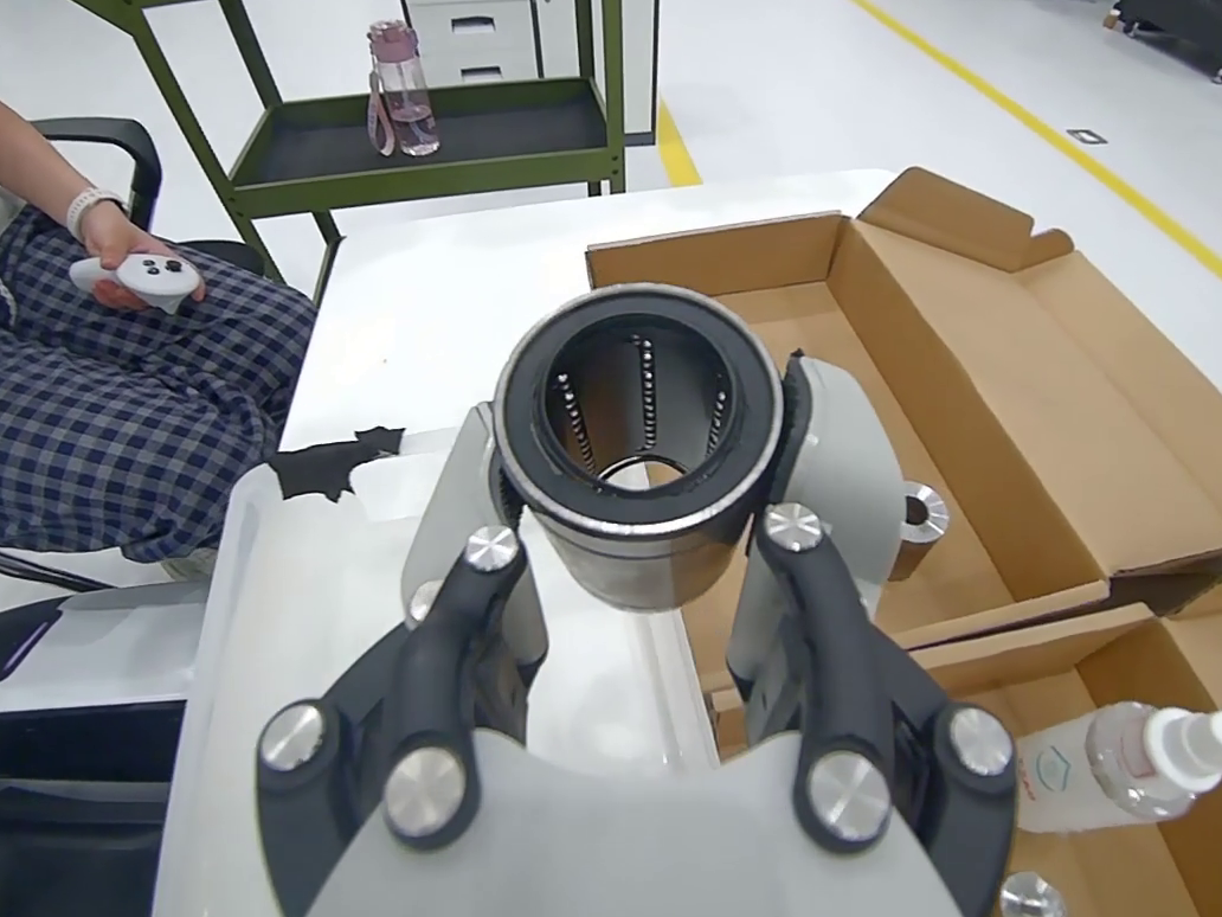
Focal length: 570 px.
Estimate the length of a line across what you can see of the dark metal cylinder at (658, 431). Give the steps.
Actual size ≈ 5.3 cm
Edge pixels: (536, 516), (769, 355)
Size in pixels = √((769 − 536)² + (516 − 355)²) = 283 px
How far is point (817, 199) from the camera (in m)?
0.579
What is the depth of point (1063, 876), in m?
0.237
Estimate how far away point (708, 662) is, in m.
0.301
